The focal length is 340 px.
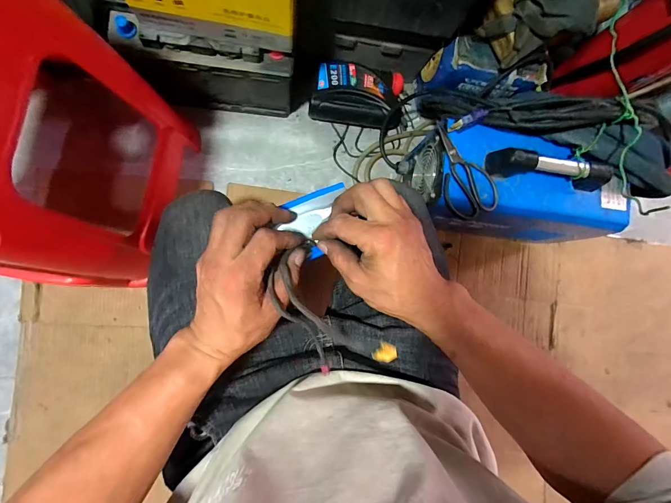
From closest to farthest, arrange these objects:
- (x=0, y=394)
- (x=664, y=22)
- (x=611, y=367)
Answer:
(x=664, y=22) → (x=0, y=394) → (x=611, y=367)

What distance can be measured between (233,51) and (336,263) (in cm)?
45.9

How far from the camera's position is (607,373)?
0.836 metres

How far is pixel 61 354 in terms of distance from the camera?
66.7cm

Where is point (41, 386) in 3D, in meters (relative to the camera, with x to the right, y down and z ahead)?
(-0.574, 0.264, 0.661)

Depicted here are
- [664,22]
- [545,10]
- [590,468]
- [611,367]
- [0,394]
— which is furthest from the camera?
[611,367]

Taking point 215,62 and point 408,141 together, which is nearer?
point 215,62

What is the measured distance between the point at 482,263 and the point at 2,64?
845mm

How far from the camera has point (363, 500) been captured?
25.1 centimetres

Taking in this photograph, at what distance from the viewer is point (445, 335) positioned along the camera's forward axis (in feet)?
1.042

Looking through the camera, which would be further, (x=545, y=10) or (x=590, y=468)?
(x=545, y=10)

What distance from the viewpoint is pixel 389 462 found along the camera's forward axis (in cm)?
28.5

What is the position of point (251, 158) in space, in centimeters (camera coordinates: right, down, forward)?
(-18.5, -20.6, 74.7)

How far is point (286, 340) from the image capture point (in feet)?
1.435

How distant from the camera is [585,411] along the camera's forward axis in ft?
0.917

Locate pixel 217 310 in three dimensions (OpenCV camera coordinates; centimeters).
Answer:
(-10.8, 5.5, 31.1)

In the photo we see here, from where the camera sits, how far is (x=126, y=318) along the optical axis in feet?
2.270

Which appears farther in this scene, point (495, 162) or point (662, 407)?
point (662, 407)

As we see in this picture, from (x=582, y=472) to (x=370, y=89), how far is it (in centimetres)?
70.8

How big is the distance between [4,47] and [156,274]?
10.80 inches

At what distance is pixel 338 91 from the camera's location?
2.354ft

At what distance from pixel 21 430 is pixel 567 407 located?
91.1 centimetres

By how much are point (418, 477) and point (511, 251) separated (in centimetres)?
67.7
